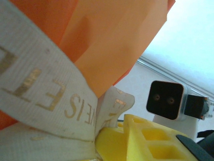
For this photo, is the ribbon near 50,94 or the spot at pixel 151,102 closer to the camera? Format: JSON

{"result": "ribbon near 50,94"}

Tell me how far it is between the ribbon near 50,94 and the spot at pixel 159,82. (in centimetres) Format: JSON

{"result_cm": 14.3}

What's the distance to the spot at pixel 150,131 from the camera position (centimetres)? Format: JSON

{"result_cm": 7.1}

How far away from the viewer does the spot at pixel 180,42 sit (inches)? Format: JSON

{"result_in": 18.9}

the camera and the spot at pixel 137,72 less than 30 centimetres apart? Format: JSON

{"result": false}

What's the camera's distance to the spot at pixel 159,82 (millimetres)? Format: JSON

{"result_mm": 163}

